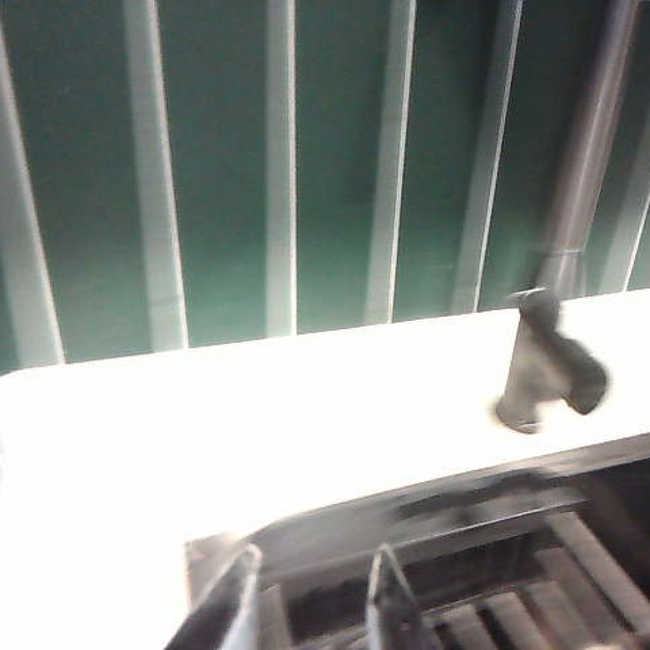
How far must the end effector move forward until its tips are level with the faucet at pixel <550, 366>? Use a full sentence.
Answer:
The forward offset of the faucet at pixel <550, 366> from the gripper's fingertips along the approach axis is 281 mm.
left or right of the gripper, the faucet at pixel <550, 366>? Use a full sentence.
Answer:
In this image, the faucet at pixel <550, 366> sits on the gripper's right.
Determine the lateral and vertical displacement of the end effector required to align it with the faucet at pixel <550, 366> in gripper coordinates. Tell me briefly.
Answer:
You'd move 122 mm right and 142 mm down.
